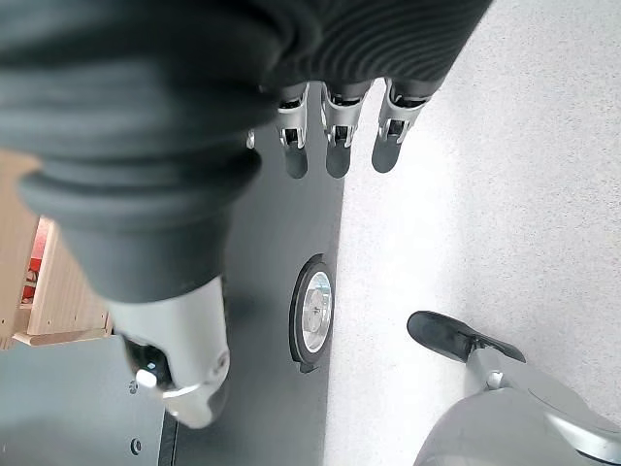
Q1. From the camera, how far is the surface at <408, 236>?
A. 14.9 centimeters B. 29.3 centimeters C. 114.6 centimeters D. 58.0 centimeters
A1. D

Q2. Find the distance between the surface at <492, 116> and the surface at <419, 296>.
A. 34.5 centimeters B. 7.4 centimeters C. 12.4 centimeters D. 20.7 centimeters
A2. A

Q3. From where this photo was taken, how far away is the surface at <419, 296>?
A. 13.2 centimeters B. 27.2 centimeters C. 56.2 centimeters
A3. C

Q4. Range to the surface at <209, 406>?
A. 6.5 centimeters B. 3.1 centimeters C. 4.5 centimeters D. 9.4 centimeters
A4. D

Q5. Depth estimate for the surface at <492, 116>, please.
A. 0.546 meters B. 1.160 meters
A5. A

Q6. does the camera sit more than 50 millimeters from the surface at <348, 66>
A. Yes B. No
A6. A

